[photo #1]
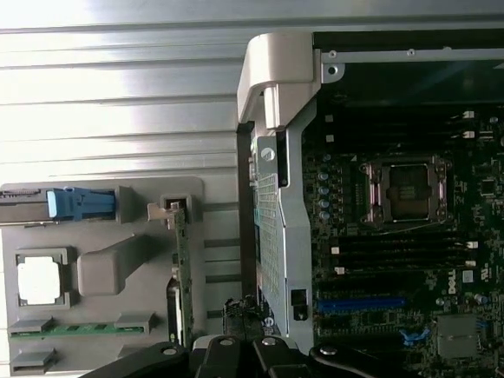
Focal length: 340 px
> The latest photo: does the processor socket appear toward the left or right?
Right.
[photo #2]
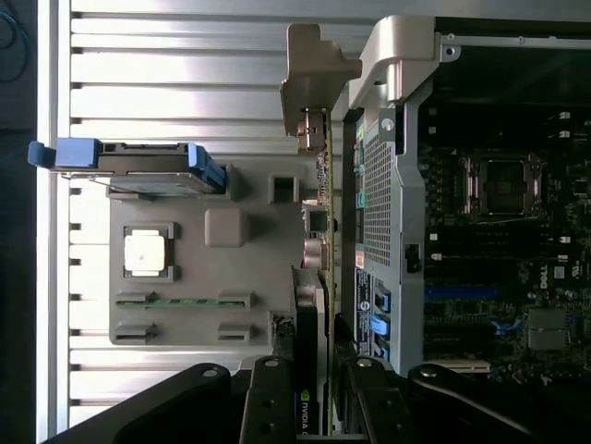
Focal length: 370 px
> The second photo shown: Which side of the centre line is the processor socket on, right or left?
Right.
